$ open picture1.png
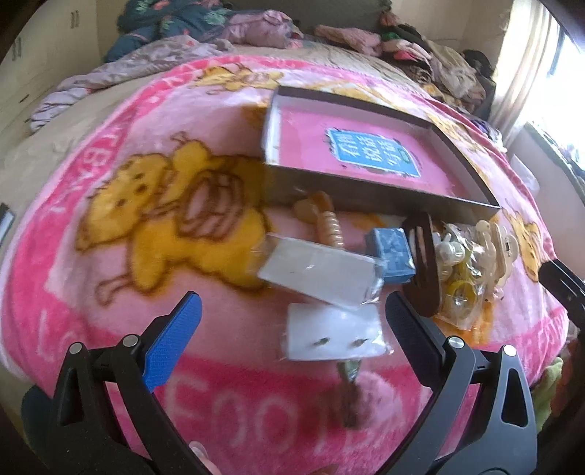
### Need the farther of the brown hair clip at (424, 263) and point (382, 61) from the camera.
point (382, 61)

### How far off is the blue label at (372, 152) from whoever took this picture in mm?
270 millimeters

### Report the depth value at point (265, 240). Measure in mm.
170 millimeters

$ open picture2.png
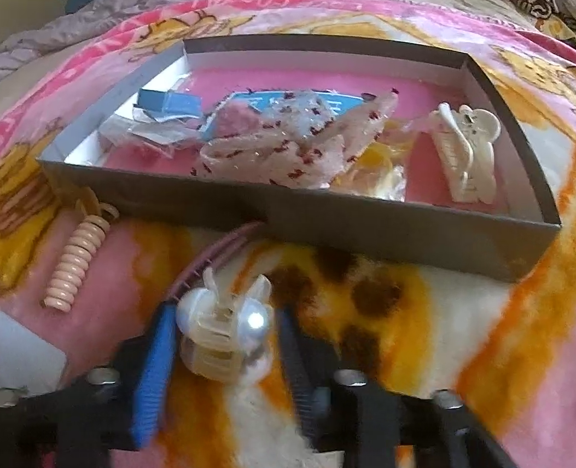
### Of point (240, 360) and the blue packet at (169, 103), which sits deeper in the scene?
the blue packet at (169, 103)

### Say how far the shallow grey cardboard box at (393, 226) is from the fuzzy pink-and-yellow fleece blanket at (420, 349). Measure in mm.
54 millimeters

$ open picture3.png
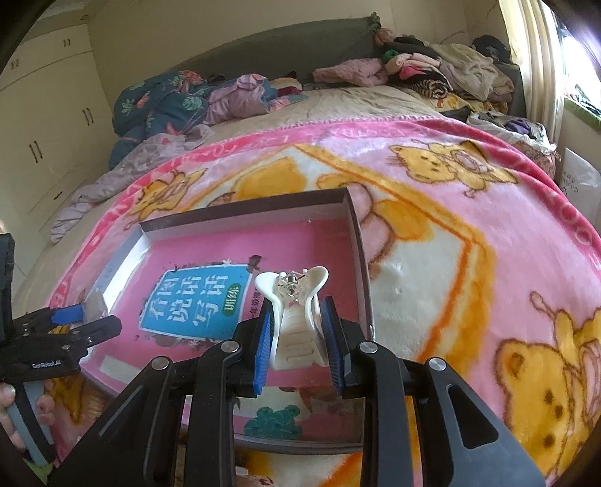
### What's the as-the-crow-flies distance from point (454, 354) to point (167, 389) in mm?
165 millimeters

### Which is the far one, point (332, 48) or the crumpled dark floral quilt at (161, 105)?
point (332, 48)

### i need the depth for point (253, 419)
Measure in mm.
118 millimeters

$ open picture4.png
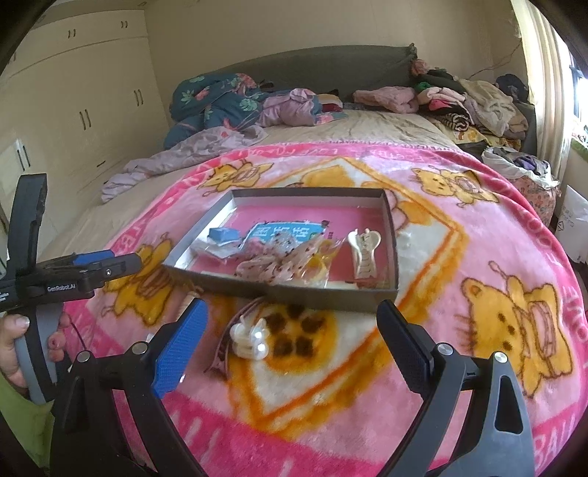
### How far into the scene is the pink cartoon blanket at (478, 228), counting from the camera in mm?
293 millimeters

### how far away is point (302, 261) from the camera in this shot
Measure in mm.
250 millimeters

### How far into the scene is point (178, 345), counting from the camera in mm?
80 millimeters

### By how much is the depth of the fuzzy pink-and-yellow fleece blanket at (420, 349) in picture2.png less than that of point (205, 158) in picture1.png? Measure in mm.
91 millimeters

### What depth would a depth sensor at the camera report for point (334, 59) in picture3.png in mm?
1326 millimeters

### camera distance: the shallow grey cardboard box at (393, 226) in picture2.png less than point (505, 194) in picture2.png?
yes

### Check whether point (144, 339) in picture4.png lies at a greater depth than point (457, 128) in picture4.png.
no

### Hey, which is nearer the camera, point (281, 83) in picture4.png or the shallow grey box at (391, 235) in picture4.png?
the shallow grey box at (391, 235) in picture4.png

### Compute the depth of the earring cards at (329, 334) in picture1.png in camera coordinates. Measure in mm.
132 millimeters

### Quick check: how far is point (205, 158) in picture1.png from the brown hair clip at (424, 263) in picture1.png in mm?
237 millimeters

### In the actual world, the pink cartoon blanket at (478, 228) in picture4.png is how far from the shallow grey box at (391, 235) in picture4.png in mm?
194 millimeters

